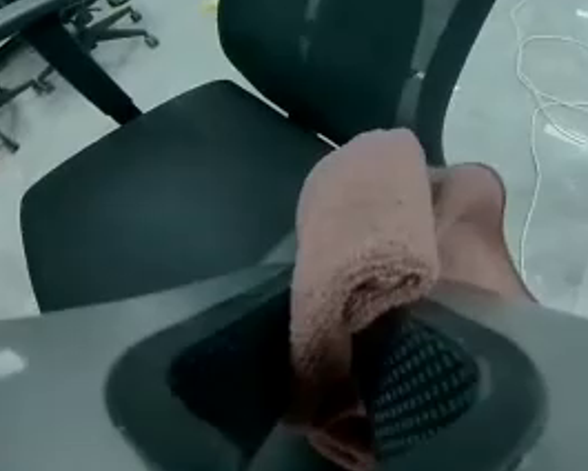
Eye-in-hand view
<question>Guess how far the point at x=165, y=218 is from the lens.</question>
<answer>48.2 cm</answer>
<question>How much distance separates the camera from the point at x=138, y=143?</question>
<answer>54.5 cm</answer>
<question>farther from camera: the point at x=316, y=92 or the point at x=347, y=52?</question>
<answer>the point at x=316, y=92</answer>
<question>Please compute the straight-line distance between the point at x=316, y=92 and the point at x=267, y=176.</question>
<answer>14.7 cm</answer>
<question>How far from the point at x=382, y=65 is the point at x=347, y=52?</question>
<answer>6.0 cm</answer>
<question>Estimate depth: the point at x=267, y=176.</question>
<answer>48.8 cm</answer>
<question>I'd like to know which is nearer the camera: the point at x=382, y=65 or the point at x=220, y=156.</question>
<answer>the point at x=382, y=65</answer>
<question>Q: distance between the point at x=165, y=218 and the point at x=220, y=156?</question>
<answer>12.4 cm</answer>
